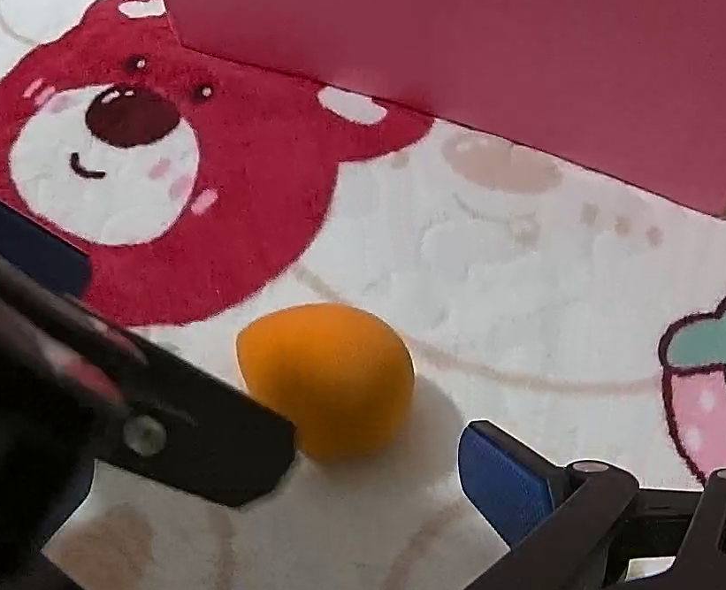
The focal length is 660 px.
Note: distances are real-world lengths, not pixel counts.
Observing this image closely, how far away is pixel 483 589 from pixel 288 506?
0.111 metres

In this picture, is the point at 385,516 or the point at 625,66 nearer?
the point at 385,516

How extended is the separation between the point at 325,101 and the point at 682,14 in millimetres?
159

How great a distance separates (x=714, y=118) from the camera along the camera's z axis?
21.0 cm

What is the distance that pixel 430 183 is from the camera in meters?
0.253

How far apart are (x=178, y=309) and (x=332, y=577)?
10.4 cm

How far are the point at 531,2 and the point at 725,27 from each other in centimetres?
7.1

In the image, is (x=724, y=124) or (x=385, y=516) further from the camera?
(x=724, y=124)

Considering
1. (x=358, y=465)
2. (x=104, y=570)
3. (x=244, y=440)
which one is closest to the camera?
(x=244, y=440)

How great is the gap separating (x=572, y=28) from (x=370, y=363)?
14.3 cm

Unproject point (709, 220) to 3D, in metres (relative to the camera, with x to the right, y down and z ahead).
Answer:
(0.140, -0.029, 0.237)

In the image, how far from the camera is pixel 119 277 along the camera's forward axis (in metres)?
0.223

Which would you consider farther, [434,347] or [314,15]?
[314,15]

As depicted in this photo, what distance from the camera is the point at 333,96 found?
0.289 m

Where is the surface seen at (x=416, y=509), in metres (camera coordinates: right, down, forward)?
(0.015, 0.057, 0.169)

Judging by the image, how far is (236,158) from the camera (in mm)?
261

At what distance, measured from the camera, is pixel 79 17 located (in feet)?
1.160

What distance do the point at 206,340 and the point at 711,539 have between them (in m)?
0.164

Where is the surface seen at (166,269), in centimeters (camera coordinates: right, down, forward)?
(-6.9, -0.9, 22.5)

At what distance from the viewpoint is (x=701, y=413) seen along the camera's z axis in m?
0.184

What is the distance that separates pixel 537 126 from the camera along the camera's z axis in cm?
25.8

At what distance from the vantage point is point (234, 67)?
0.304 m

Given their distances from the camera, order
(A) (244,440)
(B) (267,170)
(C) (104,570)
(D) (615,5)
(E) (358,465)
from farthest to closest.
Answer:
(B) (267,170), (D) (615,5), (E) (358,465), (C) (104,570), (A) (244,440)
